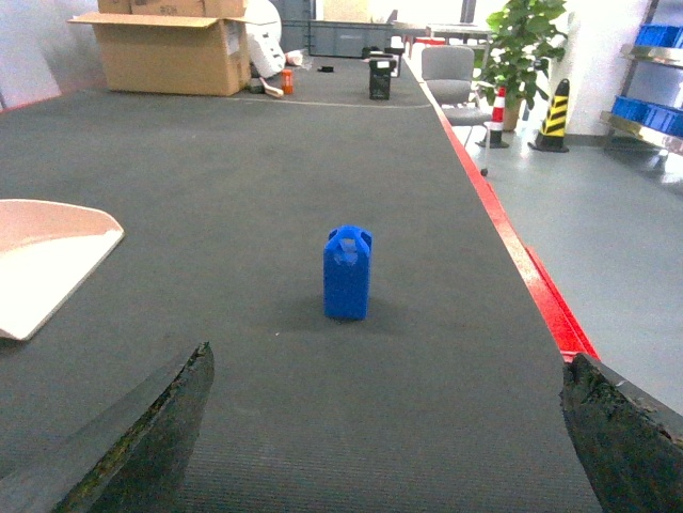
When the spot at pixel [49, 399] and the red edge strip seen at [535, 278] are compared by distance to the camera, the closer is the spot at pixel [49, 399].
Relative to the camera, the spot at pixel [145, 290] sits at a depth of 0.497 m.
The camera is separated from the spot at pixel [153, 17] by 1.432 m.
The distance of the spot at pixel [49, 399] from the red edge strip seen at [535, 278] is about 0.531 m.
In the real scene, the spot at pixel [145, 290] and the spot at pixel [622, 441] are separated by 0.509 m, point to point.
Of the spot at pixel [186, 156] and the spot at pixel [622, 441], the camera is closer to the spot at pixel [622, 441].
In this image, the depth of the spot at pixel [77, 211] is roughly 0.583 m.
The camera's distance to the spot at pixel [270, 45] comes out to 2.077 m.
